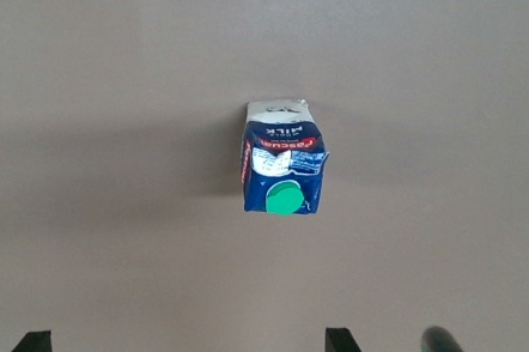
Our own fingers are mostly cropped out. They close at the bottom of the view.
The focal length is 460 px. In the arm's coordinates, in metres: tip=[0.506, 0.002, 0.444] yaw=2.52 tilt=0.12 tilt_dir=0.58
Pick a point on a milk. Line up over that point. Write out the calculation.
Milk: at (283, 173)
Going straight down, the gripper lands at: (222, 136)
Offset right in the picture ≈ 0.057 m
Offset up in the picture ≈ 0.001 m
Picture right, in the arm's axes = (cos(yaw), sin(yaw)) = (cos(2.52), sin(2.52)) = (-0.813, 0.582)
Picture up, in the arm's axes = (-sin(yaw), cos(yaw)) = (-0.582, -0.813)
Move = offset right × picture right + offset up × picture up = 0.057 × (-0.813, 0.582) + 0.001 × (-0.582, -0.813) = (-0.047, 0.032) m
New position = tip + move = (0.506, 0.002) + (-0.047, 0.032) = (0.459, 0.034) m
Length of the move = √((-0.047)² + 0.032²) = 0.057 m
Lined up already (within 0.02 m)? 0.057 ≥ 0.02, so no
